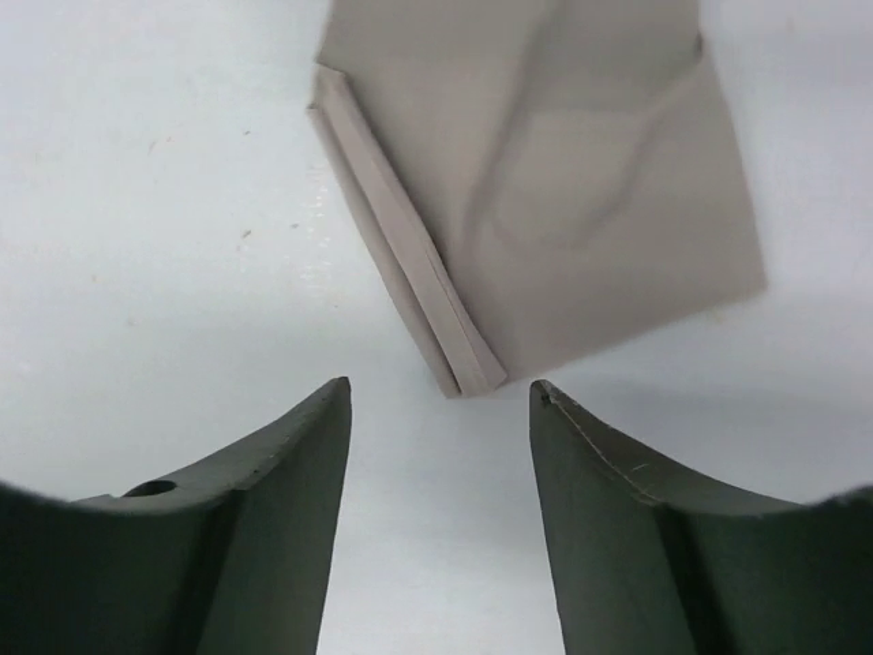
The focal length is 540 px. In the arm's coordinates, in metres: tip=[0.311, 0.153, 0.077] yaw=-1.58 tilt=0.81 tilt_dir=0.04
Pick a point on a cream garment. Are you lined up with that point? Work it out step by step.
Cream garment: pixel (535, 156)
Where the gripper would land if it went straight down: (448, 360)
Gap right in the image: about 0.033 m
Gap up in the image: about 0.078 m
Image right, in the arm's axes = (cos(yaw), sin(yaw)) = (cos(-1.58), sin(-1.58)) = (-0.009, -1.000)
Image up, in the arm's axes = (-sin(yaw), cos(yaw)) = (1.000, -0.009)
Move = gap right * image right + gap up * image up = 0.033 * (-0.009, -1.000) + 0.078 * (1.000, -0.009) = (0.078, -0.034) m
Goal = tip + move = (0.311, 0.153) + (0.078, -0.034) = (0.389, 0.119) m
Length of the move = sqrt(0.078^2 + (-0.034)^2) = 0.085 m
Lined up (within 0.02 m)? 0.085 >= 0.02, so no
